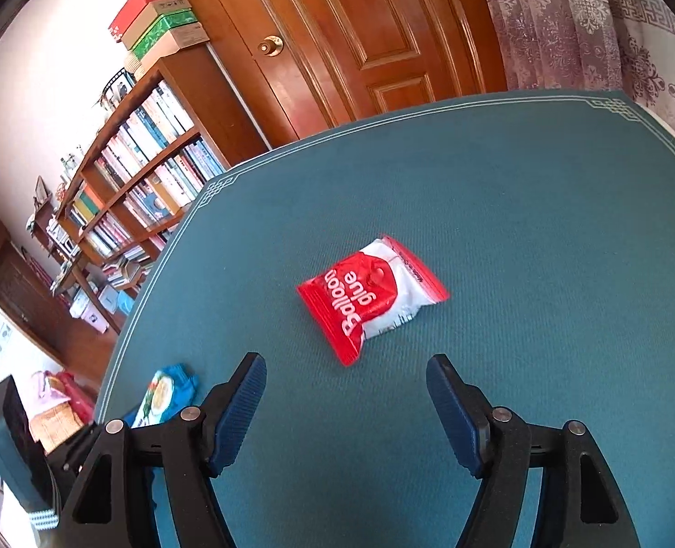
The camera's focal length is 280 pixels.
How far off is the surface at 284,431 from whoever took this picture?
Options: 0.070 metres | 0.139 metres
0.139 metres
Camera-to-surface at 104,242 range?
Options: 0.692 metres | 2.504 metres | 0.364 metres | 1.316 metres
1.316 metres
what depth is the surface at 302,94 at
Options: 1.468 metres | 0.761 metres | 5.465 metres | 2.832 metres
0.761 metres
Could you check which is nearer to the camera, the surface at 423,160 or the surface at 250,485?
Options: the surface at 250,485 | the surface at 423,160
the surface at 250,485
